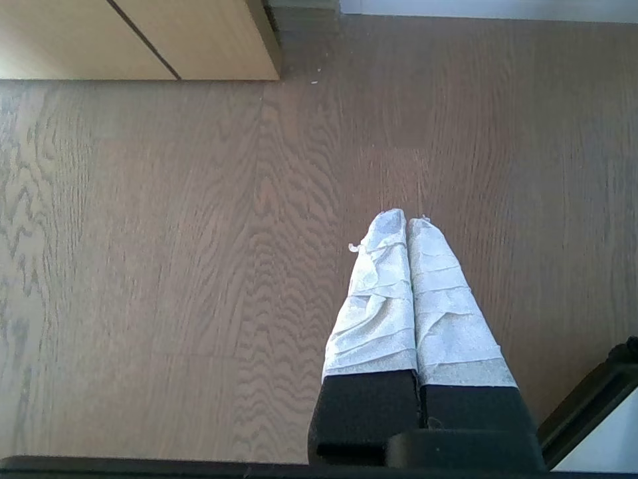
Of the spot at <596, 204> and the spot at <40, 169>, the more distant from the viewpoint is the spot at <40, 169>.
As far as I can tell, the wooden floor near <135, 266> is 69.8cm from the camera.
The spot at <52, 294> and the wooden floor near <135, 266> sit about 13.8cm from each other.
The distance of the spot at <40, 169> from the spot at <512, 50> is about 79.6cm.
As the crow flies, the spot at <596, 204> to the spot at <78, 355> is 83.4cm.
The spot at <213, 288> sits 67.8cm from the camera.
The camera's distance to the spot at <52, 294> comes out to 71.0cm.
